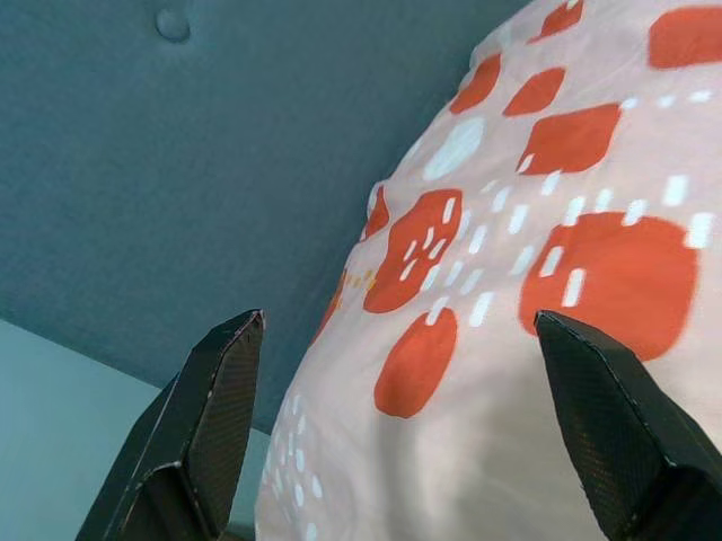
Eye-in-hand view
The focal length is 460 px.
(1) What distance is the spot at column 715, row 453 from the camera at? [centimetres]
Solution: 7 centimetres
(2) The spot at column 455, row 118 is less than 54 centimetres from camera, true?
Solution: Yes
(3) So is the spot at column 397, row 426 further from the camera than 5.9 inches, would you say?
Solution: Yes
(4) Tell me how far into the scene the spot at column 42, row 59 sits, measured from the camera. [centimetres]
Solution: 32 centimetres
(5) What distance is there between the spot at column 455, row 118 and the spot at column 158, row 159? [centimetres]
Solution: 25 centimetres
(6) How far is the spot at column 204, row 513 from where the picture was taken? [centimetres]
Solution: 7 centimetres
